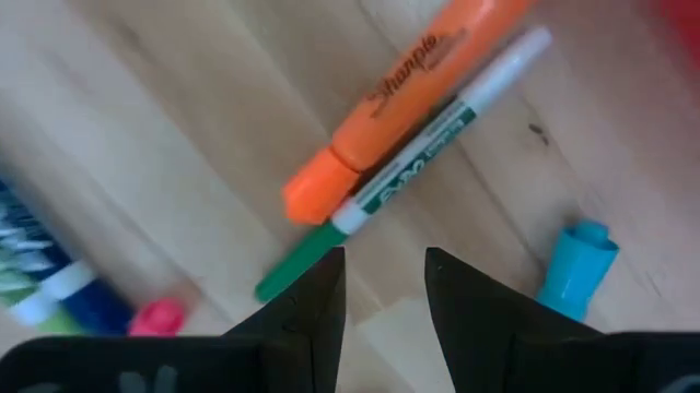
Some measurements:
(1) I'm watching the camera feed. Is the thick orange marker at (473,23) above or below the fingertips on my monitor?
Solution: above
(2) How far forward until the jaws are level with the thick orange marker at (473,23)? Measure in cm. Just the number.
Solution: 1.2
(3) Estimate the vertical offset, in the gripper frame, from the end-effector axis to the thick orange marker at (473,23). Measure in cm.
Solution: up 6.7
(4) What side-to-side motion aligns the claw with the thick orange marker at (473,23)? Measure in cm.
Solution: right 2.3
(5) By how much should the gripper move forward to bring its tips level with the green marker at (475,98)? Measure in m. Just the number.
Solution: 0.019
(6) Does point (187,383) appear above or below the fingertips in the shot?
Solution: below
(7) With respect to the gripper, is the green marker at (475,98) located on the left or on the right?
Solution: right
